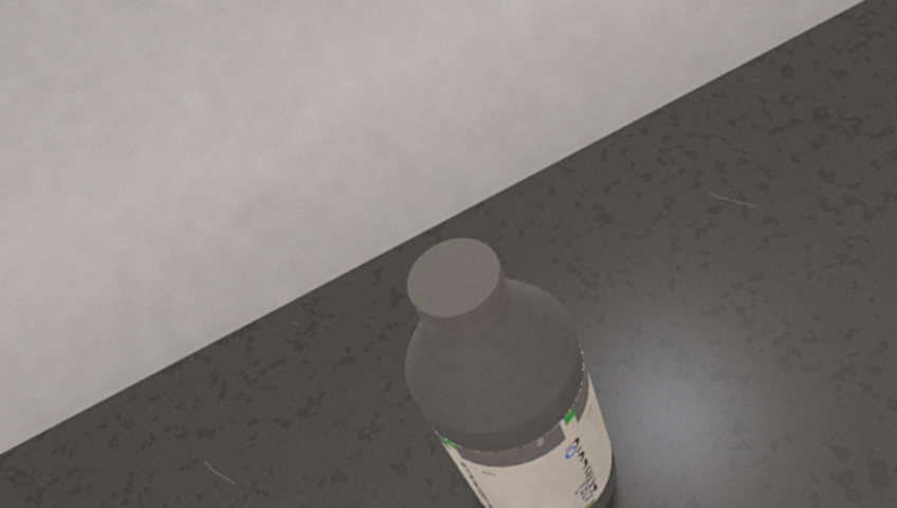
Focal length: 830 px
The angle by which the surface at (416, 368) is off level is 59°.
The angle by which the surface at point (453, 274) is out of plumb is 90°.
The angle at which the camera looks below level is 48°.
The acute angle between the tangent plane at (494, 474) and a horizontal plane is 90°.
